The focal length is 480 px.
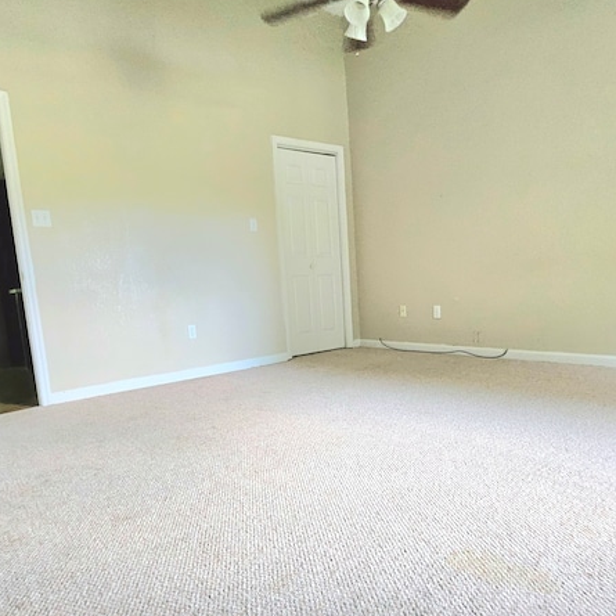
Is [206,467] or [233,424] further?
[233,424]

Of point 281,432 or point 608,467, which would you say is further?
point 281,432

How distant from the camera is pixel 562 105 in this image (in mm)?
3932

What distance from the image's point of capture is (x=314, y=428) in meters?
2.53

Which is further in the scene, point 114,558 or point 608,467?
point 608,467

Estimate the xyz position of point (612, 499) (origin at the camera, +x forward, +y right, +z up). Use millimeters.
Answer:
(1590, 1033, -650)

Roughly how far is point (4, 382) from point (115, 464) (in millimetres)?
3436

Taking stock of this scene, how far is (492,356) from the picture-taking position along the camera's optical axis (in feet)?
14.4

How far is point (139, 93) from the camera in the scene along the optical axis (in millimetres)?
3860

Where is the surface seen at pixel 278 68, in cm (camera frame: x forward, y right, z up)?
(469, -27, 220)

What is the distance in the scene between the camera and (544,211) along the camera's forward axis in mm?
4062

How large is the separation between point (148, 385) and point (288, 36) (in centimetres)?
347

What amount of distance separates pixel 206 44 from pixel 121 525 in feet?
12.9

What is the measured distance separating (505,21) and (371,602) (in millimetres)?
4548

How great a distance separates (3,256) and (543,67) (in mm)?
6204

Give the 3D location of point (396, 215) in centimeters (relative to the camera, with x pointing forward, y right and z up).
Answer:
(502, 90, 93)

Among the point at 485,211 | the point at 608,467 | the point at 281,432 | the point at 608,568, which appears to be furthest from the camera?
the point at 485,211

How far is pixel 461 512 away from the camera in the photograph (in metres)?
1.54

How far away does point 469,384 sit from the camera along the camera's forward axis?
11.1 ft

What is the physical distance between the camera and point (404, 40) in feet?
15.7

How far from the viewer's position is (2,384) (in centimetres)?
471

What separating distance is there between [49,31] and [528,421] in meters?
3.93

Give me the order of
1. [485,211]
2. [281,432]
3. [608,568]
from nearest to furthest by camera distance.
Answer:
[608,568]
[281,432]
[485,211]
